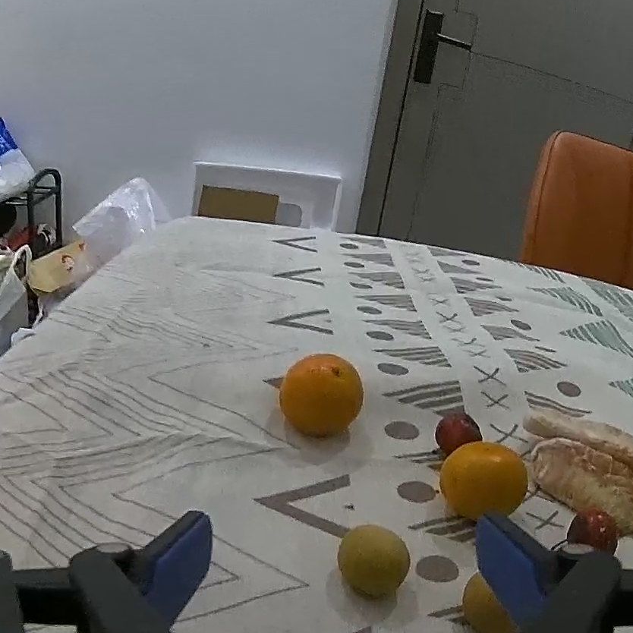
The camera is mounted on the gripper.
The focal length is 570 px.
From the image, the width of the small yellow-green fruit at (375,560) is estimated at 2.7 cm.
